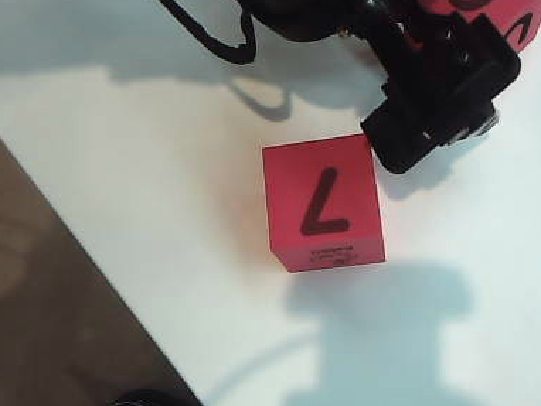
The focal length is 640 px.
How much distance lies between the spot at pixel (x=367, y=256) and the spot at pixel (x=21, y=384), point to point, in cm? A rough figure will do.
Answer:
101 cm.
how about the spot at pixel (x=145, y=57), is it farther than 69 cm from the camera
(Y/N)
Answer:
N.
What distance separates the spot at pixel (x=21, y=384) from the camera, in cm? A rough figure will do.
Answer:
115 cm.
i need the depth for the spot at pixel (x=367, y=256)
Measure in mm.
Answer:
313 mm.
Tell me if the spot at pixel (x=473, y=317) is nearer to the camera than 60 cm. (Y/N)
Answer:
Y.
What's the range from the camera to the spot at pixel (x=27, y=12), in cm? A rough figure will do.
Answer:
42 cm.
